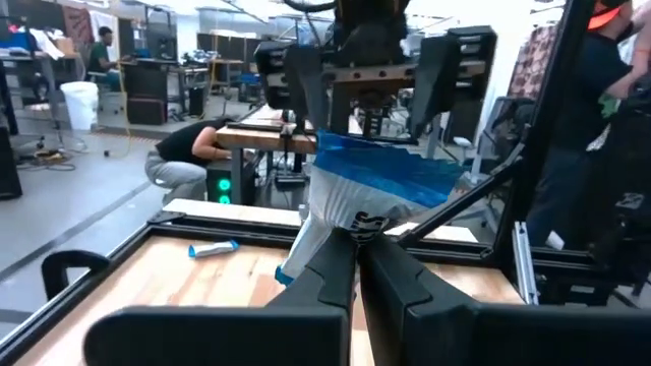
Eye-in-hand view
Q: Let me know the depth of the blue-and-white wrapped candy packet at (378, 188). Answer in feet. Just the number.
A: 0.3
Q: What's the camera's distance to the spot at (148, 69)? Answer in feet. Just the number.
A: 15.9
Q: What's the length of the vector from the blue-and-white wrapped candy packet at (378, 188) to the spot at (62, 247)? Answer in feet. Just the number.
A: 8.6
Q: Give the range difference of the spot at (102, 50) relative to the spot at (91, 159). Answer in feet. Just the number.
A: 3.2
Q: Work out how far the spot at (347, 55) is from the camera's viewpoint. Answer in feet. Just the number.
A: 0.8
